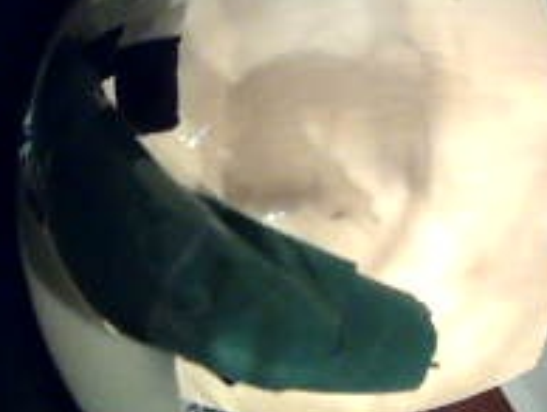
Checking: how far is the point at (393, 162) from my camera right now?
(A) 0.059 metres
(B) 0.121 metres
Answer: (B)
Can you tell how far the point at (531, 103) is from the camera?
(A) 0.123 metres
(B) 0.065 metres
(C) 0.234 metres
(D) 0.446 metres
Answer: (B)
Which one is deeper in the image, the point at (449, 331) or the point at (339, 43)?
(A) the point at (449, 331)
(B) the point at (339, 43)
Answer: (A)
